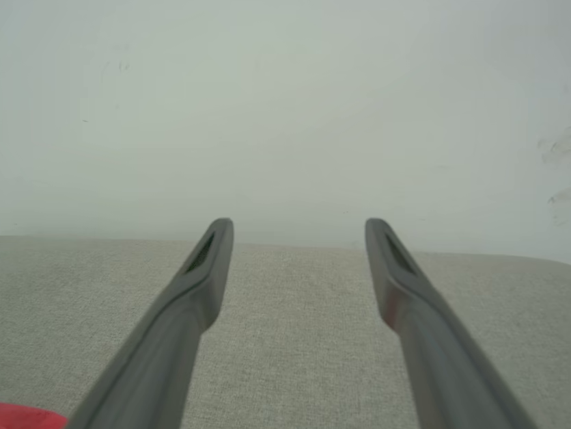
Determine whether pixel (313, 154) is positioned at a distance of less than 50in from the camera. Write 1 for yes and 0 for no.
1
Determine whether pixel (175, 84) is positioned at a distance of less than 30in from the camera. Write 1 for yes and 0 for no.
1
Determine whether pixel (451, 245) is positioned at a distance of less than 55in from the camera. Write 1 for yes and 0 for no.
1
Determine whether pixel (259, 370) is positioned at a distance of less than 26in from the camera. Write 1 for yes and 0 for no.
1
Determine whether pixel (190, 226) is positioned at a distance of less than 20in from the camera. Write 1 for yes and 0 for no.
0
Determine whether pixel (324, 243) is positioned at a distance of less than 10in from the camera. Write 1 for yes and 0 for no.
0
